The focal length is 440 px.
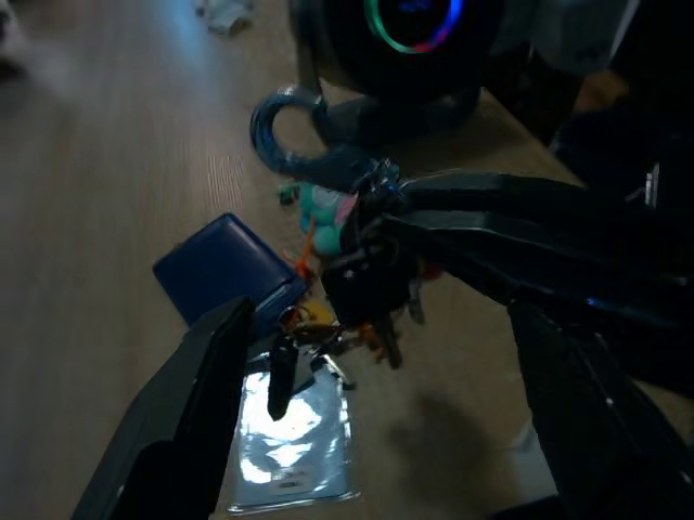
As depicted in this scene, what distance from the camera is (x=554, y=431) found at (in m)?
0.080

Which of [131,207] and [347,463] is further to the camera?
[131,207]

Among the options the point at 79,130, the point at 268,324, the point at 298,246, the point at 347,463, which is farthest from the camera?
the point at 79,130

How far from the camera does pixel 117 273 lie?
29.4 cm

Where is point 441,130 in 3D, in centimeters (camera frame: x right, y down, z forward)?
(7.8, -11.4, 38.2)

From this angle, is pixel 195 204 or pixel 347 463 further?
pixel 195 204

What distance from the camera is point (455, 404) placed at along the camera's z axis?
0.747ft

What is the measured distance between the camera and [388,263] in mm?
134

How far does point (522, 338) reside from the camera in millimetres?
94

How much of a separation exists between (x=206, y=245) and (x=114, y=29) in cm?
47.3

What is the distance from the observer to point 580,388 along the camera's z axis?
73 mm

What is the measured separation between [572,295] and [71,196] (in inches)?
15.23

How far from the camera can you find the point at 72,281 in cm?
29.1

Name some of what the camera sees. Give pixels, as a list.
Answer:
- clear plastic sleeve (291, 439)

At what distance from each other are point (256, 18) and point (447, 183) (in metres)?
0.563

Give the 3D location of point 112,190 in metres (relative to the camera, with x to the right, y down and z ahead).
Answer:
(-0.202, -0.058, 0.353)

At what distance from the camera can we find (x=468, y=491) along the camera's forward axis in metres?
0.201

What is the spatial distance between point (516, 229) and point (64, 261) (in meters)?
0.318
